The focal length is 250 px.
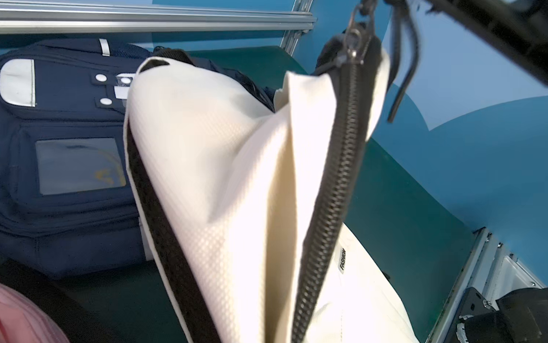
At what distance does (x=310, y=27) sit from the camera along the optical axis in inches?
27.26

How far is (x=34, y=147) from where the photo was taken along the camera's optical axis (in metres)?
0.266

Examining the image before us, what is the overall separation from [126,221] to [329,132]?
266 mm

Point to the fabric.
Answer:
(214, 157)

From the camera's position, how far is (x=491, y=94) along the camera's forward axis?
49.5 cm

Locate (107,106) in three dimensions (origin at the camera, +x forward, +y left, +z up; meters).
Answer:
(0.333, 0.224, 0.080)

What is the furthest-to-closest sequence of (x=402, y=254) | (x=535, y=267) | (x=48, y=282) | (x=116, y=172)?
(x=535, y=267) → (x=402, y=254) → (x=116, y=172) → (x=48, y=282)

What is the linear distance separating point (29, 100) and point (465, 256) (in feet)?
2.477

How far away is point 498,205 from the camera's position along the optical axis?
537 millimetres

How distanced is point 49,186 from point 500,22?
0.350m

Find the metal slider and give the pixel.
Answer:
(356, 41)

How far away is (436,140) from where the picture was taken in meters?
0.575

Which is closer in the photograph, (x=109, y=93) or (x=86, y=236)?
(x=86, y=236)

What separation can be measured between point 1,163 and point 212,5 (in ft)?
1.616

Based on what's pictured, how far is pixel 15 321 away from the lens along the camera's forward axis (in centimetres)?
18.5

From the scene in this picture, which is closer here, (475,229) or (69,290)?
(69,290)

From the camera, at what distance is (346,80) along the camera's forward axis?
0.090 m

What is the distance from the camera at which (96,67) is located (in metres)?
0.372

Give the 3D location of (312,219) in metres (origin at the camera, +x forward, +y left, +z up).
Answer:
(0.077, -0.012, -0.014)
